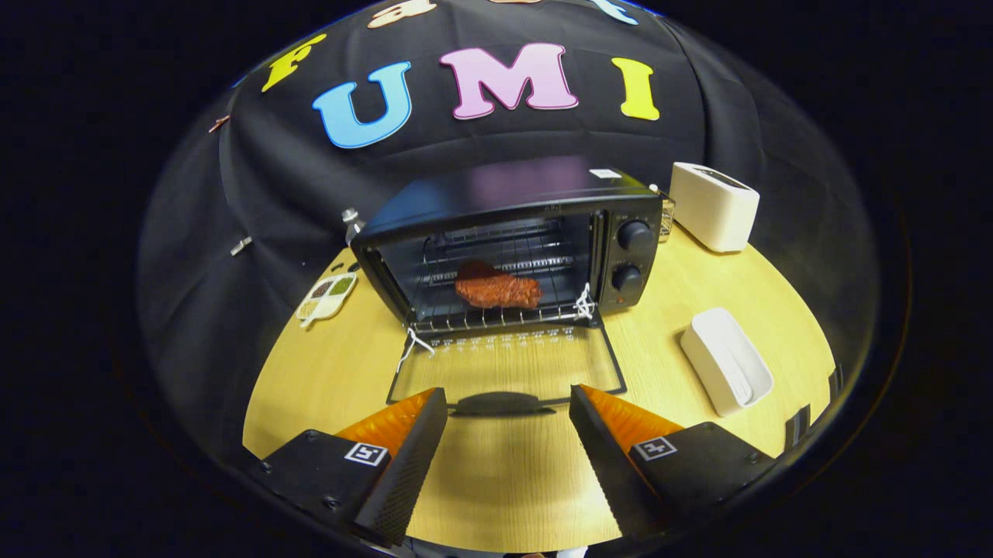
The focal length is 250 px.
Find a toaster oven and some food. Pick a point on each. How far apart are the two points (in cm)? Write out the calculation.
Toaster oven: pixel (577, 208), depth: about 20.9 cm
Food: pixel (487, 287), depth: about 28.1 cm
Offset across the image: about 11.7 cm
Depth offset = 28.1 - 20.9 = 7.2 cm
Distance = sqrt(offset across the image^2 + depth offset^2) = sqrt(11.7^2 + 7.2^2) = 13.7 cm
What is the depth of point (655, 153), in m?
0.602
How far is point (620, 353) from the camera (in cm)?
27.2
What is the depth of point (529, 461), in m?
0.194
